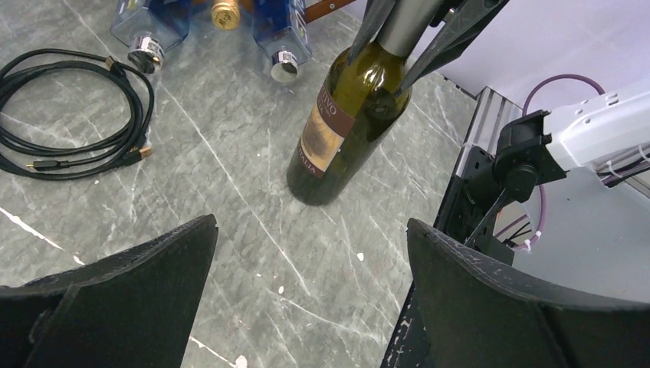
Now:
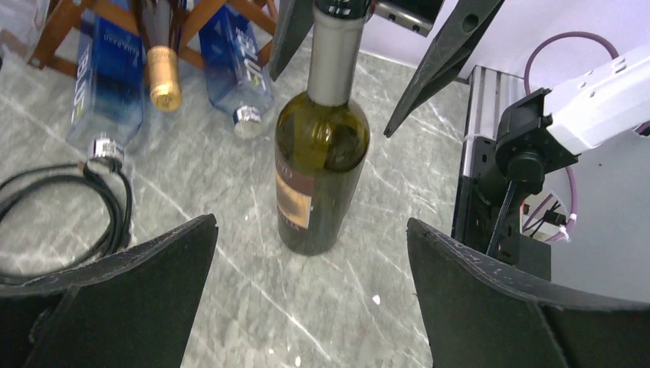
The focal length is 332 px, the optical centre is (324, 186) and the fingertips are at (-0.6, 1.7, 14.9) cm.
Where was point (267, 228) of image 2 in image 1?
[276, 169]
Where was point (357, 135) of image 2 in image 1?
[400, 96]
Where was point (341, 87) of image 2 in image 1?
[409, 40]
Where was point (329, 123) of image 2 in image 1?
[385, 71]
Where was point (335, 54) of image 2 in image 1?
[415, 9]
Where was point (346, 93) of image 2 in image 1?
[409, 49]
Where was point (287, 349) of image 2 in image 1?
[273, 277]
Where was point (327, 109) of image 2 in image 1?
[390, 56]
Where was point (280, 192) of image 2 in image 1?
[312, 129]
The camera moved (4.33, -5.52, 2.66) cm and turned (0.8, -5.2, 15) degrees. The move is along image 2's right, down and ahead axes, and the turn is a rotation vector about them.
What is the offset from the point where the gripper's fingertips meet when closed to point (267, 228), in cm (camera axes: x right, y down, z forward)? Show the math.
In image 1: (276, 169)
Lens distortion: small
Without the rotation = (276, 169) rotated by (-0.8, 5.2, -15) degrees = (304, 183)
Disparity in y = 183 - 228 = -45 px
Pixels from centre = 183 - 186 = -3 px
Depth = (focal length · move down - pixels from centre · move ahead) / disparity = (332 · (-5.52) - (-3) · 2.66) / (-45) = (-1832.64 - (-7.98)) / (-45) = -1824.66 / (-45) = 40.5 cm
Right of the camera = (x - centre x) · depth / focal length = (267 - 324) · 40.5 / 332 = -7.0 cm
Down from the camera = (y - centre y) · depth / focal length = (228 - 186) · 40.5 / 332 = 5.1 cm
Offset = (right, down, depth) - fingertips = (-7.0, 5.1, 40.5) - (-0.6, 1.7, 14.9) = (-6.4, 3.4, 25.6) cm
Would closing now pinch that exact spot? no
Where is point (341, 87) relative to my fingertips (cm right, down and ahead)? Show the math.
In image 1: (409, 40)
Lens distortion: small
Without the rotation = (409, 40) rotated by (-0.8, 5.2, -15) degrees = (400, 21)
Disparity in y = 21 - 87 = -66 px
Pixels from centre = 21 - 186 = -165 px
Depth = (focal length · move down - pixels from centre · move ahead) / disparity = (332 · (-5.52) - (-165) · 2.66) / (-66) = (-1832.64 - (-438.9)) / (-66) = -1393.74 / (-66) = 21.1 cm
Right of the camera = (x - centre x) · depth / focal length = (341 - 324) · 21.1 / 332 = 1.1 cm
Down from the camera = (y - centre y) · depth / focal length = (87 - 186) · 21.1 / 332 = -6.3 cm
Offset = (right, down, depth) - fingertips = (1.1, -6.3, 21.1) - (-0.6, 1.7, 14.9) = (1.7, -8.0, 6.2) cm
Would closing now pinch that exact spot? no
